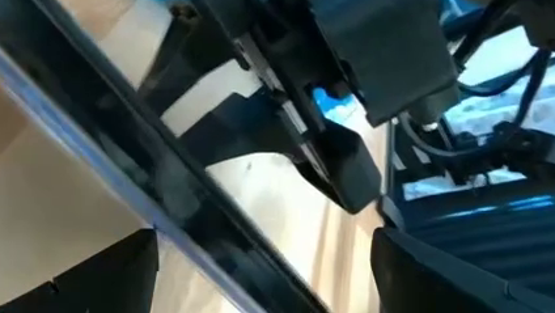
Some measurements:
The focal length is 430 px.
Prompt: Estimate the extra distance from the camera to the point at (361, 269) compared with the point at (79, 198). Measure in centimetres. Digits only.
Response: 21.6

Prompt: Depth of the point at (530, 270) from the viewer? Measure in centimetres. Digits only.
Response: 149.8

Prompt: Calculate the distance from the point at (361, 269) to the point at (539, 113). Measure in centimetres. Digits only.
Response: 164.1

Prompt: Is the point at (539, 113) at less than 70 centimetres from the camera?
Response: nope

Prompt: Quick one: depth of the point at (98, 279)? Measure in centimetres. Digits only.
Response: 7.1

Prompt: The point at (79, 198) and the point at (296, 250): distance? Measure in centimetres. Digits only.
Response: 17.4

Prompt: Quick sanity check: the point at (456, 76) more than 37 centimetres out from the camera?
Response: nope

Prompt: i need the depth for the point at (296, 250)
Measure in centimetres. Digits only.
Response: 30.9

